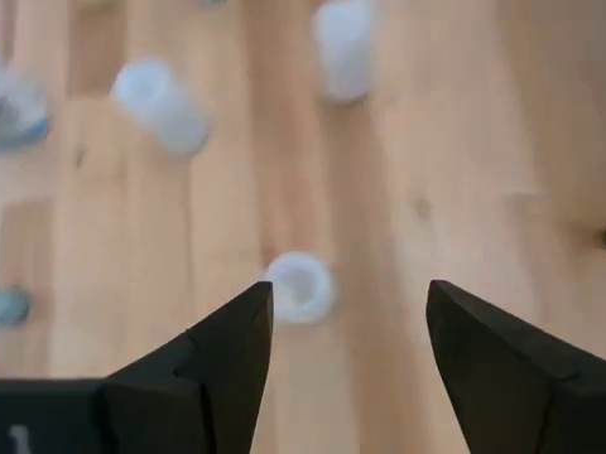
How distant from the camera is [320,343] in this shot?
0.236 meters

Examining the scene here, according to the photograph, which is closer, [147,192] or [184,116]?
[184,116]

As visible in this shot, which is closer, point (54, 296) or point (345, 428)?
point (345, 428)

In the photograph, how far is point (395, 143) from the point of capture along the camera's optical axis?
0.858 feet

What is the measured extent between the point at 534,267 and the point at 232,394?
217 millimetres

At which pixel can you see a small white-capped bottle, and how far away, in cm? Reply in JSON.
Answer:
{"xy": [298, 284], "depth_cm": 24.6}

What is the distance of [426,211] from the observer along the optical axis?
248 mm

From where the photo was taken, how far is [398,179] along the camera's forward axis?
255 millimetres

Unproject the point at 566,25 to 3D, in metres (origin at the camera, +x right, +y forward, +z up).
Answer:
(0.175, 0.268, 0.134)

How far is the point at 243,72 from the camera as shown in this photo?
0.942 feet

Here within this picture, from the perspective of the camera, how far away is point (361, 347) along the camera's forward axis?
0.233 meters

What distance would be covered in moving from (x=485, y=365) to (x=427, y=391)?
164mm

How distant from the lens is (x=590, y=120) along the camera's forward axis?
0.820 feet

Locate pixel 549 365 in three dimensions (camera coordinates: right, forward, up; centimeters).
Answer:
(3.8, 6.2, -2.1)

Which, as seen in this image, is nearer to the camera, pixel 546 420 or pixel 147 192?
pixel 546 420

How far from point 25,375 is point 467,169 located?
11.72 inches

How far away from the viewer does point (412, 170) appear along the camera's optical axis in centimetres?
25.6

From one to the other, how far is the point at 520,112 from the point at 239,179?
18.4 cm
